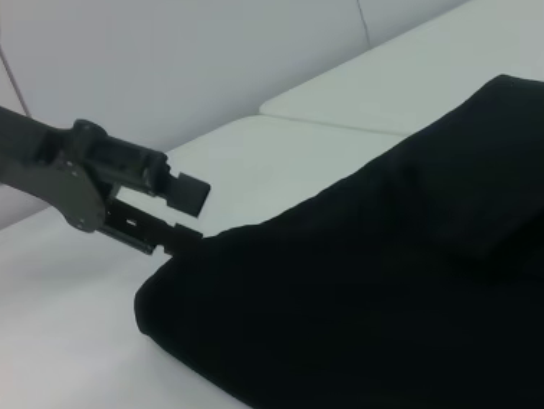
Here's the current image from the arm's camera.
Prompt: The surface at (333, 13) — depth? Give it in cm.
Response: approx. 96.5 centimeters

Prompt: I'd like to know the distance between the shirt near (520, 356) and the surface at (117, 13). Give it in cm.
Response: approx. 57.7 centimeters

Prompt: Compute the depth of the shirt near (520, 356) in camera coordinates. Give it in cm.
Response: approx. 38.7 centimeters

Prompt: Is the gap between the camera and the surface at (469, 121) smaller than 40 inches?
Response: yes

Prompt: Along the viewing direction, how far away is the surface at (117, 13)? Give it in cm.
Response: approx. 83.8 centimeters

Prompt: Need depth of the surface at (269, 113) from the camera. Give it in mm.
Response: approx. 889 millimeters

